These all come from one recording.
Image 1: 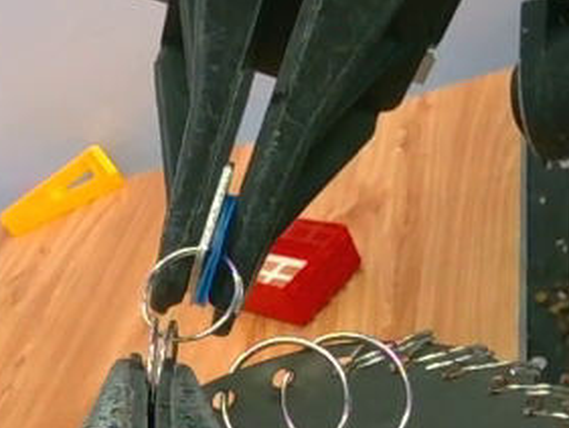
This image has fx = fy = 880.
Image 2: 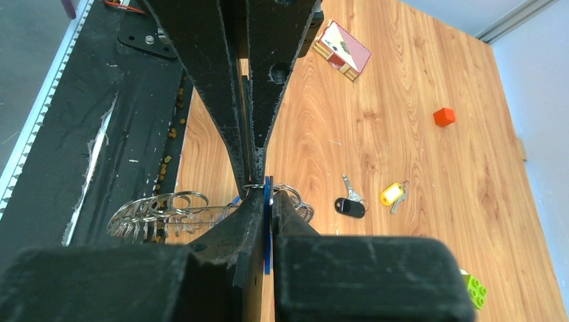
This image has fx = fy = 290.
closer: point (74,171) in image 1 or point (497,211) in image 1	point (497,211) in image 1
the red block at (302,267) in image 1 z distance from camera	566 mm
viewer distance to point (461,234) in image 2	476 mm
